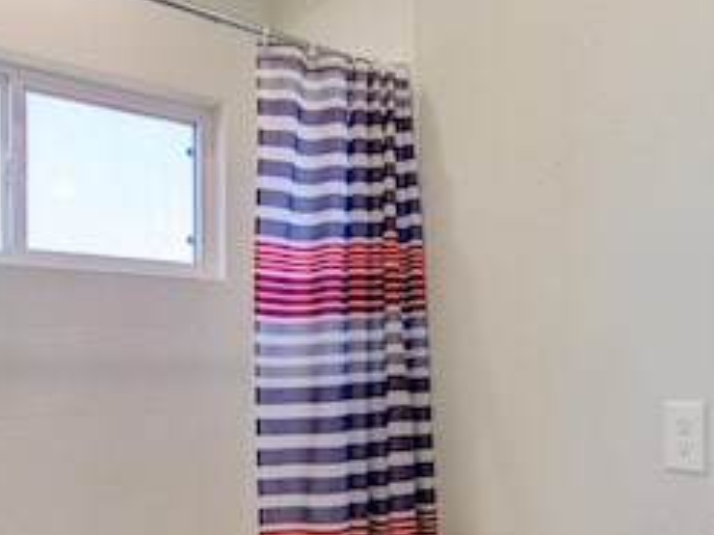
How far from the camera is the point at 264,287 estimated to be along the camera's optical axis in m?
1.65

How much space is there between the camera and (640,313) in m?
1.32

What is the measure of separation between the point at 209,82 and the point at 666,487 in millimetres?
1732

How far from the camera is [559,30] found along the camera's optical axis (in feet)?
5.05

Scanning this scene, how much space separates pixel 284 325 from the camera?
163cm

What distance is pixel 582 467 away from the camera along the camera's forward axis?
1389mm

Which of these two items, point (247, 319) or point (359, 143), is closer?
point (359, 143)

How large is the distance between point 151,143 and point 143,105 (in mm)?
109

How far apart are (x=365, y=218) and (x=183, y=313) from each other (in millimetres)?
762

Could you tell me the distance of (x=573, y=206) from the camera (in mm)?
1467

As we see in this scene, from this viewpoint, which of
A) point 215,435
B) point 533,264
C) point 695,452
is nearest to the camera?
point 695,452

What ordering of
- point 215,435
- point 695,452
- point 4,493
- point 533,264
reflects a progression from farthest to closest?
point 215,435 → point 4,493 → point 533,264 → point 695,452

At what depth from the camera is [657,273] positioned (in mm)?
1301

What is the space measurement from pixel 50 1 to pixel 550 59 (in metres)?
1.34

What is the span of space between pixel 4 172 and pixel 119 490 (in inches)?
36.0

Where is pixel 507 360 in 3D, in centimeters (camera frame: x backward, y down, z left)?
(-159, 21, -34)

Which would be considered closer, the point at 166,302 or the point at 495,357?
the point at 495,357

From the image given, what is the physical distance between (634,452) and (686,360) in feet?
0.66

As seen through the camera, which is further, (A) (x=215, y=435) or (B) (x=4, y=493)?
(A) (x=215, y=435)

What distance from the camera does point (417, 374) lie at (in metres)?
1.72

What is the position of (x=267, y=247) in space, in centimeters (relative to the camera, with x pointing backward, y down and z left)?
(-167, -3, 19)

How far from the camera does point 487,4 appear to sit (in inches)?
67.8

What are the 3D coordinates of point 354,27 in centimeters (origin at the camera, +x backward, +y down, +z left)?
(-215, -65, 0)
